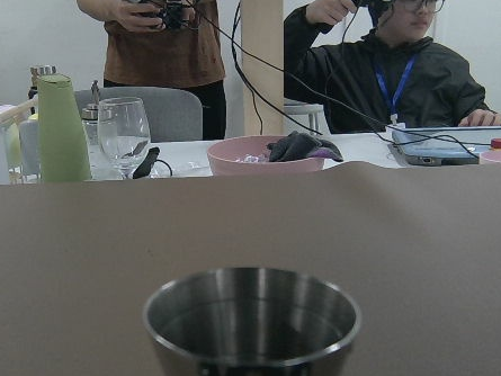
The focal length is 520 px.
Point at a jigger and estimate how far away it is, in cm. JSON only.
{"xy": [250, 341], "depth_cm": 14.6}
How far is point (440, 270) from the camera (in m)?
0.419
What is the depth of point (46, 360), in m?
0.329
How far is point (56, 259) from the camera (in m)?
0.469
